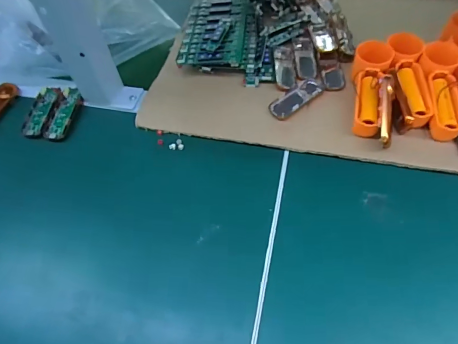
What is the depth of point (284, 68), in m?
0.47
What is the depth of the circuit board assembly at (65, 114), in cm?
45.2
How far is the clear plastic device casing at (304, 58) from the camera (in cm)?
49.1
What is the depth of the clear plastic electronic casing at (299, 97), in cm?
44.4
